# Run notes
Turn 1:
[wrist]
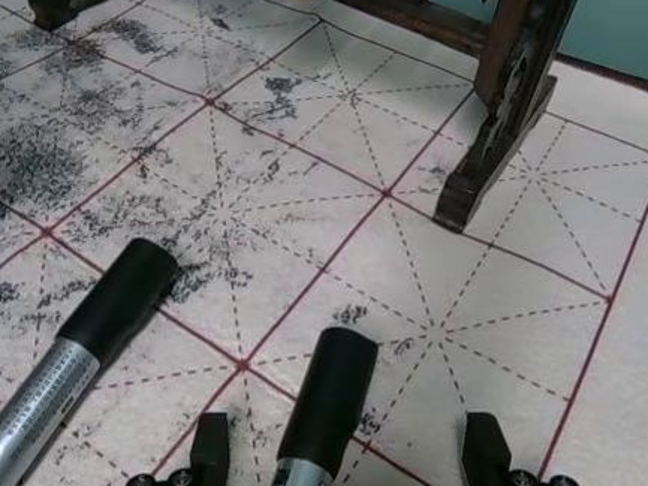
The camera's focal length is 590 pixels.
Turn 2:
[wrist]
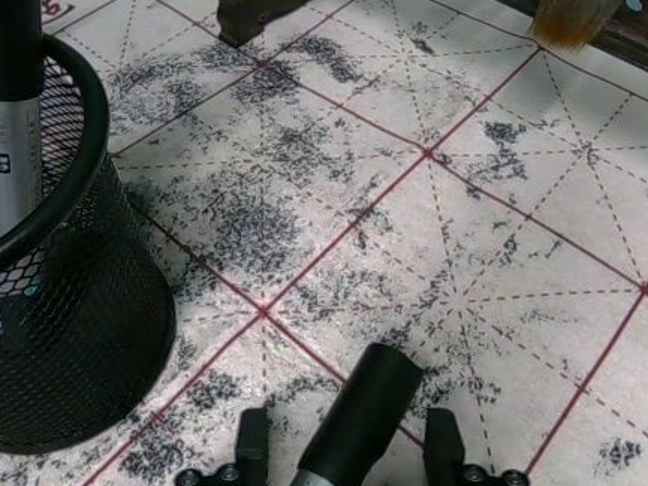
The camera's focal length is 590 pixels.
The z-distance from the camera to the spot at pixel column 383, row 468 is eighteen centimetres.
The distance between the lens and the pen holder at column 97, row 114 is thirteen centimetres.
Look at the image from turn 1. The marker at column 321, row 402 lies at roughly eighteen centimetres from the camera.
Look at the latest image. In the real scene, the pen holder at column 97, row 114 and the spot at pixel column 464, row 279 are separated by fourteen centimetres, point to point.
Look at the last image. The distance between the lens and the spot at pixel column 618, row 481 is eighteen centimetres.
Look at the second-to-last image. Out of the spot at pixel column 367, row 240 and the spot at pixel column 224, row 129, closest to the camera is the spot at pixel column 367, row 240.
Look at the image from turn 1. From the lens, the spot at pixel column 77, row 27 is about thirty-three centimetres away.
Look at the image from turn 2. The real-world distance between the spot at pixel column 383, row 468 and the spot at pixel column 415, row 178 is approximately twelve centimetres.
